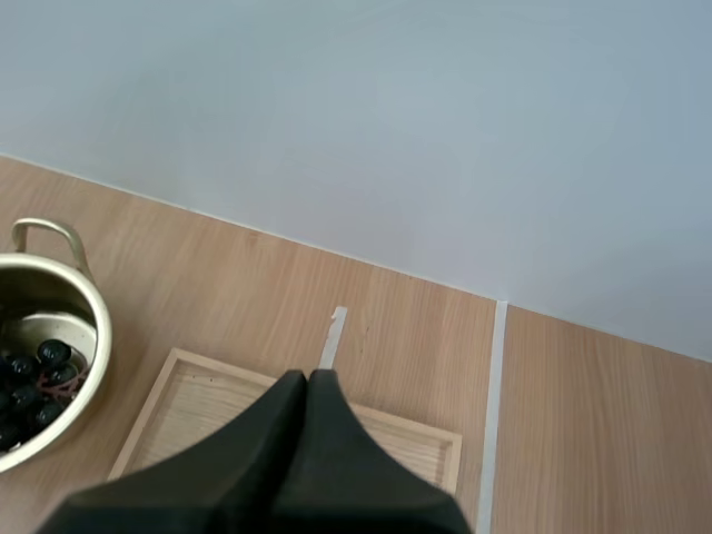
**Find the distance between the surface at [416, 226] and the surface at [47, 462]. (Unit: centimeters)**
Straight line: 35.8 cm.

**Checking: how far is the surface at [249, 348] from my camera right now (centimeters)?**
I'd say 40.3 cm.

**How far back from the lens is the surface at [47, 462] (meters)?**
Roughly 0.336 m from the viewpoint.

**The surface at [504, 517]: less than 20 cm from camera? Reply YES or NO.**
NO

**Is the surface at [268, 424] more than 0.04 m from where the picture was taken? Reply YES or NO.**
YES

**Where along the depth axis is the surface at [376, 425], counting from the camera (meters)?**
That's 0.377 m.

